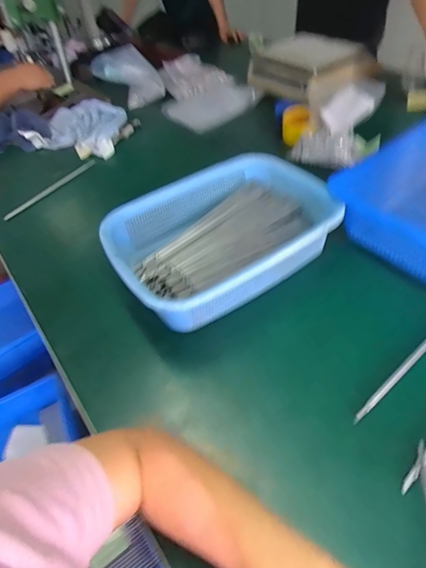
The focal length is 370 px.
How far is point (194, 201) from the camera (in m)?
0.537
